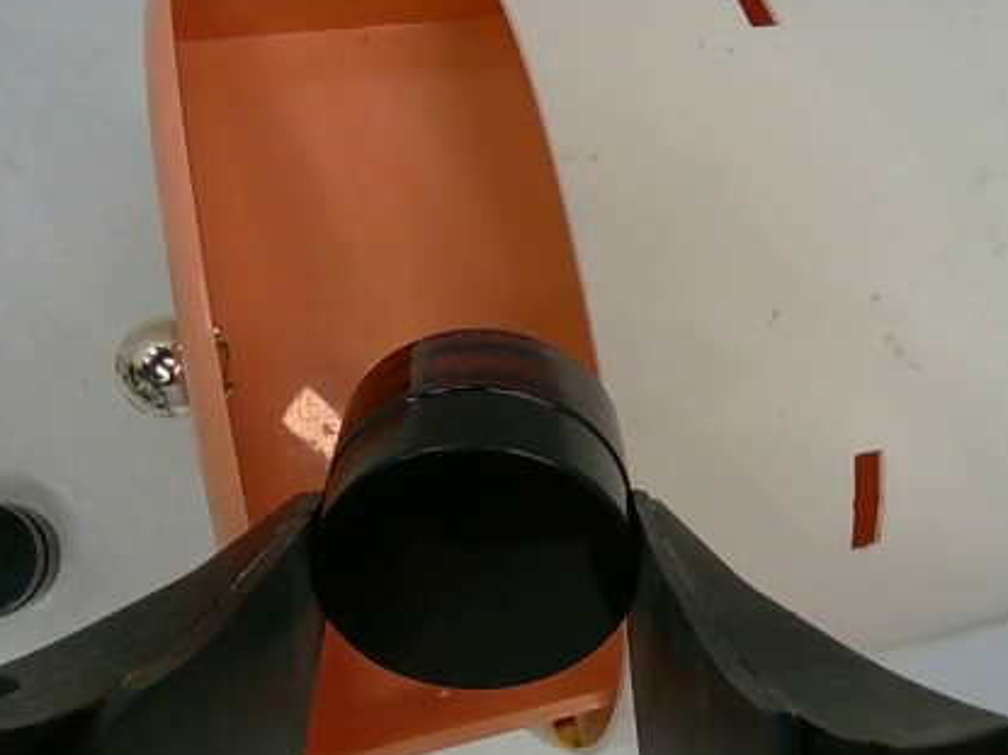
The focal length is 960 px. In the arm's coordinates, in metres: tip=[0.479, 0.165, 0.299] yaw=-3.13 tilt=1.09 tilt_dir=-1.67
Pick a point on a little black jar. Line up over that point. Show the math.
Little black jar: at (474, 547)
Going straight down, the gripper lands at: (480, 518)
Gap right in the picture: about -0.004 m
Gap up in the picture: about -0.005 m
Picture right, in the arm's axes = (cos(yaw), sin(yaw)) = (cos(-3.13), sin(-3.13)) = (-1.000, -0.012)
Picture up, in the arm's axes = (-sin(yaw), cos(yaw)) = (0.012, -1.000)
Move = gap right * picture right + gap up * picture up = -0.004 * (-1.000, -0.012) + (-0.005) * (0.012, -1.000) = (0.004, 0.005) m
New position = tip + move = (0.479, 0.165) + (0.004, 0.005) = (0.483, 0.170) m
Distance to move = sqrt(0.004^2 + 0.005^2) = 0.006 m
Lined up to begin with (within 0.02 m)? 0.006 < 0.02, so yes
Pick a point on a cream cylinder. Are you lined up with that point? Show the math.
Cream cylinder: at (885, 229)
Going straight down, the gripper lands at: (480, 518)
Gap right in the picture: about 0.087 m
Gap up in the picture: about 0.064 m
Picture right, in the arm's axes = (cos(yaw), sin(yaw)) = (cos(-3.13), sin(-3.13)) = (-1.000, -0.012)
Picture up, in the arm's axes = (-sin(yaw), cos(yaw)) = (0.012, -1.000)
Move = gap right * picture right + gap up * picture up = 0.087 * (-1.000, -0.012) + 0.064 * (0.012, -1.000) = (-0.086, -0.065) m
New position = tip + move = (0.479, 0.165) + (-0.086, -0.065) = (0.393, 0.100) m
Distance to move = sqrt((-0.086)^2 + (-0.065)^2) = 0.108 m
Lined up (within 0.02 m)? 0.108 >= 0.02, so no
